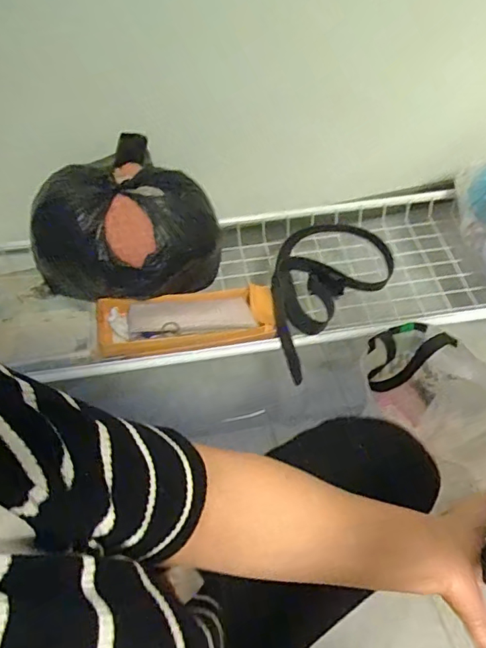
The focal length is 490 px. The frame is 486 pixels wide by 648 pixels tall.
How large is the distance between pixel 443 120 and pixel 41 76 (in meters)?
0.928

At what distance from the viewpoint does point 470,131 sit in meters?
1.218

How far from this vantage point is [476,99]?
1137 millimetres

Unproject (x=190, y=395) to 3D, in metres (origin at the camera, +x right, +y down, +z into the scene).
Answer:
(-0.106, 0.144, 0.997)

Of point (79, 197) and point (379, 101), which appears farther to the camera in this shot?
point (379, 101)

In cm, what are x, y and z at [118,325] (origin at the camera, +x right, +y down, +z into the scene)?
(-20.5, 0.3, 81.1)

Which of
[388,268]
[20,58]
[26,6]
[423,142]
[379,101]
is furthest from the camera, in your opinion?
[423,142]

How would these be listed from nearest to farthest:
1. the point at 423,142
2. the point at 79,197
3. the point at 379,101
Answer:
the point at 79,197 < the point at 379,101 < the point at 423,142

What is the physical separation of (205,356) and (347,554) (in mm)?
472

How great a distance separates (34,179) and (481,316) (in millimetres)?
823

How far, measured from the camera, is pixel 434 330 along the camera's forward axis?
2.664 feet

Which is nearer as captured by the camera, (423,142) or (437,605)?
(437,605)

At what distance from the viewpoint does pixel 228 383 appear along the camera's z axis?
997mm

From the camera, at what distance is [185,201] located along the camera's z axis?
0.746 meters

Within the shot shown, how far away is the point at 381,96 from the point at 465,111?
0.228 metres

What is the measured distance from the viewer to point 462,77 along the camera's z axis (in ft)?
3.535

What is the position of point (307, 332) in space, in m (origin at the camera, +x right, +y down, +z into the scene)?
(0.108, 0.014, 0.822)

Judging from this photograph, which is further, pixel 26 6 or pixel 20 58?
pixel 20 58

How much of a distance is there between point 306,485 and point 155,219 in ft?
1.583

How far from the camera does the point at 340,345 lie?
980mm

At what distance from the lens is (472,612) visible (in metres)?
0.418

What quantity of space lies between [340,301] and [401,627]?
0.532 m

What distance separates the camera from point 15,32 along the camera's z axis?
576mm
